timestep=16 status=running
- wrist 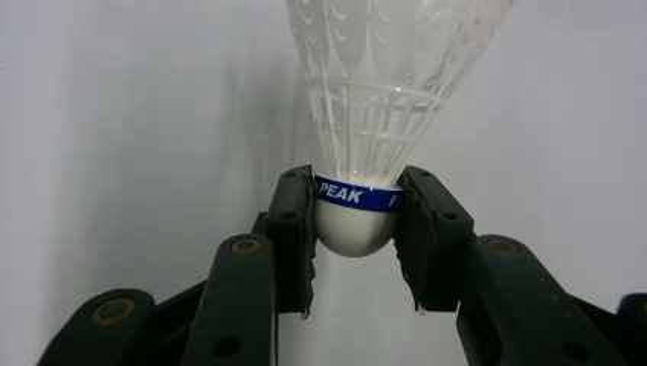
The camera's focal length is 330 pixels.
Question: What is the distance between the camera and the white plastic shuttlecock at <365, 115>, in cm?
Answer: Close to 7.1 cm.

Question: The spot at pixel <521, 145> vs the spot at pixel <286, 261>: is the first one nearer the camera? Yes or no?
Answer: no

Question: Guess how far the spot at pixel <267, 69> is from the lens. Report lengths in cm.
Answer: It's about 15.4 cm away.

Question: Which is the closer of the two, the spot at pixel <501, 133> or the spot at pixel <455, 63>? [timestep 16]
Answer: I'd say the spot at pixel <455, 63>.

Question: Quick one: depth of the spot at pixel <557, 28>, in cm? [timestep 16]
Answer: 16.7 cm or so.

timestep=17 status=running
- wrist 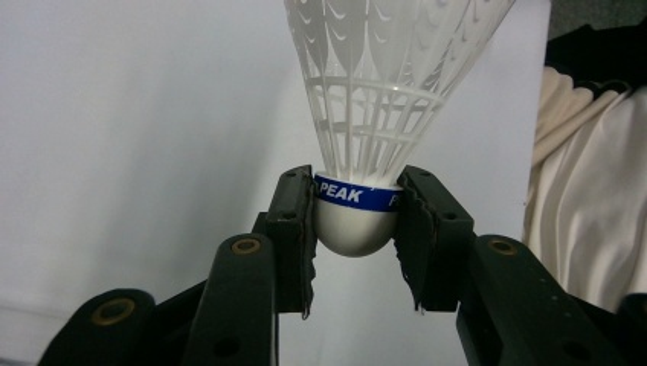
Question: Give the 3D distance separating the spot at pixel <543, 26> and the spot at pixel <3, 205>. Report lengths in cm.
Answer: Roughly 47.1 cm in a straight line.

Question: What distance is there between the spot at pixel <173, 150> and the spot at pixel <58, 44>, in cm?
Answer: Just about 12.0 cm.

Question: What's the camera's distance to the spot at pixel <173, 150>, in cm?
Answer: I'd estimate 25.4 cm.

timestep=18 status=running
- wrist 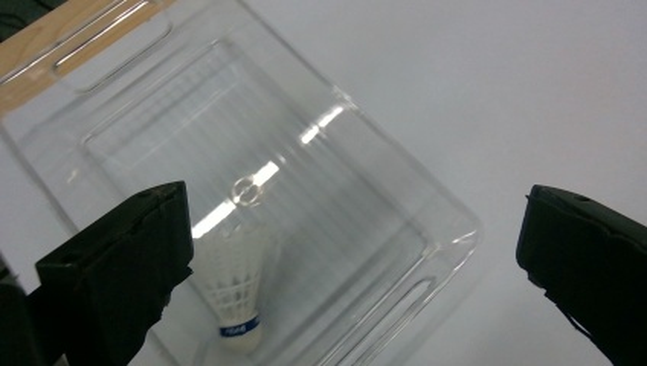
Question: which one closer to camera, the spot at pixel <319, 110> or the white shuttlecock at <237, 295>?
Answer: That's the white shuttlecock at <237, 295>.

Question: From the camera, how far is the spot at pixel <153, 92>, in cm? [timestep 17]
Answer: I'd say 25.8 cm.

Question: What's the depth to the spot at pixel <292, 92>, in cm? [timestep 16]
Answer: Looks like 15.5 cm.

